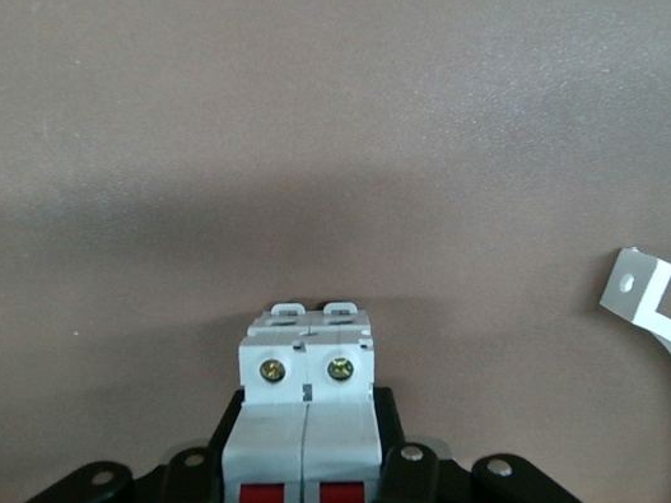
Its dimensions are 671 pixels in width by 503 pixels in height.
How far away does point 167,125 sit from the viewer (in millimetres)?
161

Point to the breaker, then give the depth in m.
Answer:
[310,406], 0.129 m

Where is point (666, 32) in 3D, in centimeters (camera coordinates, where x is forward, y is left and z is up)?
(14.8, -10.4, 6.9)

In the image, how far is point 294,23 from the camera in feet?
0.50

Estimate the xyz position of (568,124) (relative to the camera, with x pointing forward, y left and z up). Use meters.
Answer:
(0.155, -0.075, 0.041)

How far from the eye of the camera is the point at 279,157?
6.35 inches

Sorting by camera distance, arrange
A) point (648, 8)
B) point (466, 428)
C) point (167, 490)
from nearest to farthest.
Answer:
point (167, 490), point (648, 8), point (466, 428)

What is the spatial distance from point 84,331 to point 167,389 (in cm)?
3.5

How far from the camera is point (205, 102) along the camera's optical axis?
0.16 metres

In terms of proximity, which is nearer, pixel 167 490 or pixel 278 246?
pixel 167 490

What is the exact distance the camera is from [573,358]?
0.554ft

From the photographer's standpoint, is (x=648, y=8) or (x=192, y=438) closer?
(x=648, y=8)

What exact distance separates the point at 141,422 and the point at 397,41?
0.16 metres

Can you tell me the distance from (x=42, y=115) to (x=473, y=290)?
15.5cm

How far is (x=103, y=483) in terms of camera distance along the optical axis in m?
0.11

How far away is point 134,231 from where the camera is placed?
16.8 centimetres

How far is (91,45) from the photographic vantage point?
157mm

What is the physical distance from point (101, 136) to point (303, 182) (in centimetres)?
6.9
